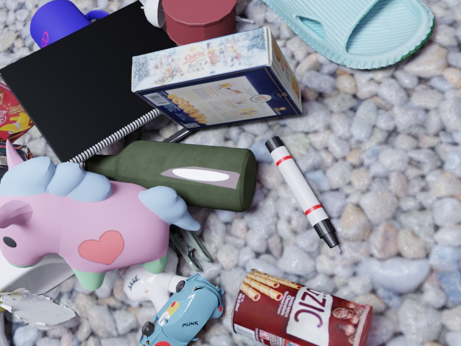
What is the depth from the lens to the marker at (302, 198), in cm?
56.5
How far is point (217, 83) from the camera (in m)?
0.53
